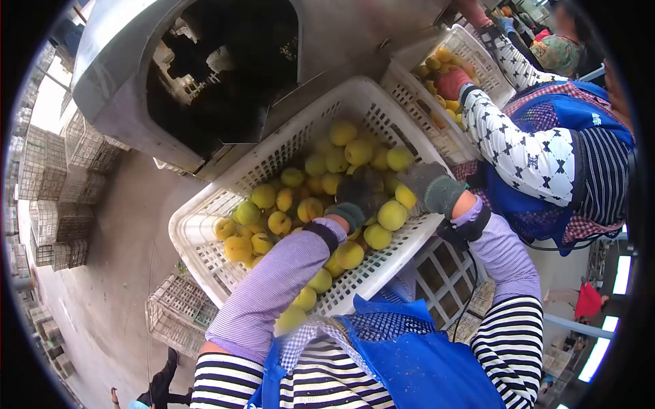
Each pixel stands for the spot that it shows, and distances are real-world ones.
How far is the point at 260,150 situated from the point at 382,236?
1.003 ft

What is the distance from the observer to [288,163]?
540mm

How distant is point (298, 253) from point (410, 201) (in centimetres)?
27.0

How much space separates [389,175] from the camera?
48.8 cm

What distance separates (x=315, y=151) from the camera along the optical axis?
52.6 centimetres

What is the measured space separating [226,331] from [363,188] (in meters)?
0.35

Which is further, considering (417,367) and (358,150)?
(358,150)

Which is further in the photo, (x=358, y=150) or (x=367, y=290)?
(x=358, y=150)

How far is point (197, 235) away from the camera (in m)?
0.39

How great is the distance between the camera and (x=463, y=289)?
1310mm

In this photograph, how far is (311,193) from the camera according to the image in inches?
22.05

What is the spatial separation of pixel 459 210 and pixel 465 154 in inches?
10.65

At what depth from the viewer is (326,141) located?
0.51 m

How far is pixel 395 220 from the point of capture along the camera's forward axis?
0.41 meters

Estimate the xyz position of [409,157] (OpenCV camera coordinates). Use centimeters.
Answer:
(19.3, -10.1, 42.6)

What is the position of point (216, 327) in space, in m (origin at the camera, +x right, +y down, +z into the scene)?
(-0.128, 0.151, 0.195)

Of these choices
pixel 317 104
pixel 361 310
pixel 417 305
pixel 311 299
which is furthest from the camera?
pixel 311 299

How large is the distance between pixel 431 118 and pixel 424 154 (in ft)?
0.45

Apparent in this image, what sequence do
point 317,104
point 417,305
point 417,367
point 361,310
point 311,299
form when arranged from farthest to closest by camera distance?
point 311,299
point 317,104
point 417,305
point 361,310
point 417,367

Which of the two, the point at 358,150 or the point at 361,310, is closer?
the point at 361,310

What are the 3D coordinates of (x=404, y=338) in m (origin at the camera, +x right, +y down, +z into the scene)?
(0.102, 0.168, 0.205)

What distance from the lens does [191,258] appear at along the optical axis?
0.32 m

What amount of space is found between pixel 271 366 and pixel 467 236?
333 mm
